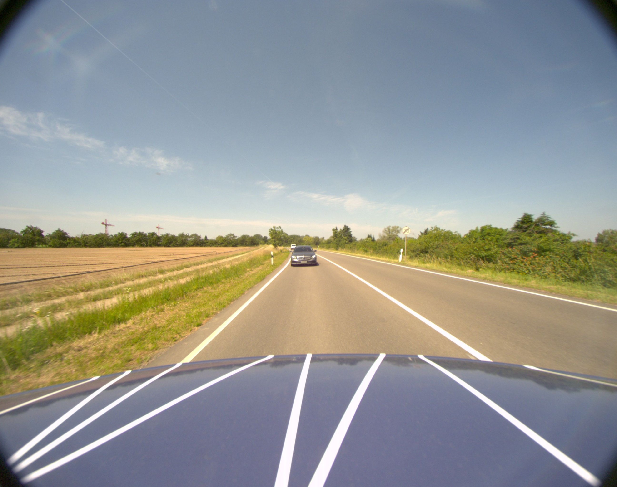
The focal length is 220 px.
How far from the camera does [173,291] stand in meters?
7.24

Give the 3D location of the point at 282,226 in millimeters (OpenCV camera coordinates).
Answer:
(-6319, -4439, 49559)

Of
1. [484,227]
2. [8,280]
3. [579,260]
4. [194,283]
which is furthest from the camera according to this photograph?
[484,227]

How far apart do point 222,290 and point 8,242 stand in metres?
103

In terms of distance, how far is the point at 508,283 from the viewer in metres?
8.34

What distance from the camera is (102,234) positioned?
78.0 meters

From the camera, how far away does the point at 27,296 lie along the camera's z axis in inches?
286

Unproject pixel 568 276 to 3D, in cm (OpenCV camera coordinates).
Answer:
(986, 116, 827)

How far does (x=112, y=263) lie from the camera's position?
67.0ft

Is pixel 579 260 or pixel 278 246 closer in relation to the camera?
pixel 579 260

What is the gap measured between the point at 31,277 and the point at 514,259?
2563 centimetres

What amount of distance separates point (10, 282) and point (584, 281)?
80.1ft

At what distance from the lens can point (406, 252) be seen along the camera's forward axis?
66.0 ft

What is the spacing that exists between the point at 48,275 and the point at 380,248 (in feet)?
94.7

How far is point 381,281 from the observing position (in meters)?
9.19

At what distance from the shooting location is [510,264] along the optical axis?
35.8ft

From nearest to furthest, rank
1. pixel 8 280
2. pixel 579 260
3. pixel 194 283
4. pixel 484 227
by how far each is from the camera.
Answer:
pixel 194 283 → pixel 579 260 → pixel 8 280 → pixel 484 227

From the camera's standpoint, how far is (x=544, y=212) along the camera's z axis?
42775mm

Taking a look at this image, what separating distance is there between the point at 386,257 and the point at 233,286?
1704 cm

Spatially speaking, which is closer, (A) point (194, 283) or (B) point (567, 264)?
(A) point (194, 283)

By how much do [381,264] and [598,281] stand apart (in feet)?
32.4

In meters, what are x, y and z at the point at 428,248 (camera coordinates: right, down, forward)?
(9.55, 0.21, 17.43)

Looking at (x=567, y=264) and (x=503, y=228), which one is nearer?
(x=567, y=264)
